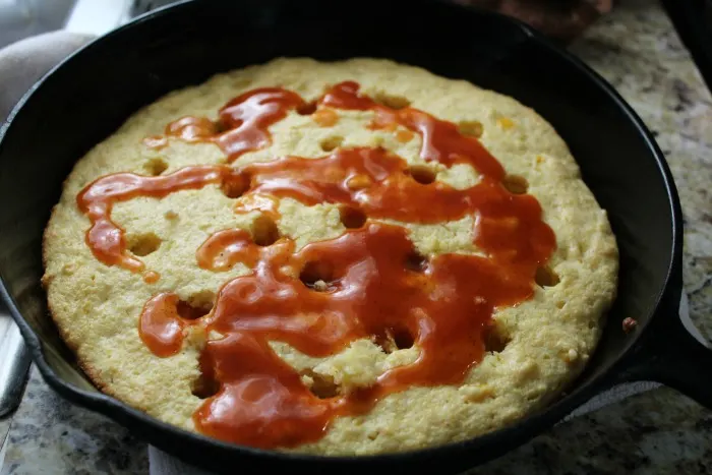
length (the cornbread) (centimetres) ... 23
